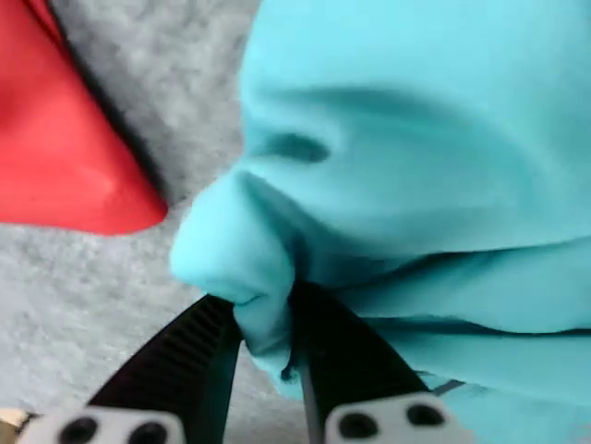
From this vantage point, how far off is the surface at (189, 320)? Answer in inches.
=> Depth: 4.1 inches.
Depth estimate for the surface at (45, 245), please. Answer in inches.
=> 5.9 inches or so.
how much further is the surface at (45, 357) than the surface at (142, 18) from the cam
Answer in inches.
=> 4.0 inches, approximately.
